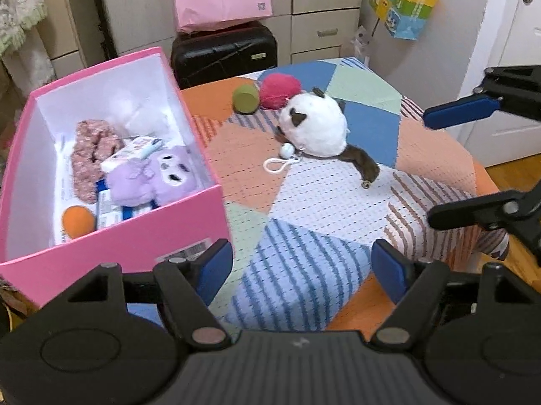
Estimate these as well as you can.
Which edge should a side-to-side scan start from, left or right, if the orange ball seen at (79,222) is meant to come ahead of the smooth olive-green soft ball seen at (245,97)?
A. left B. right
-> A
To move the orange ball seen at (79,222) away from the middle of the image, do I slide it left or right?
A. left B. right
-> A
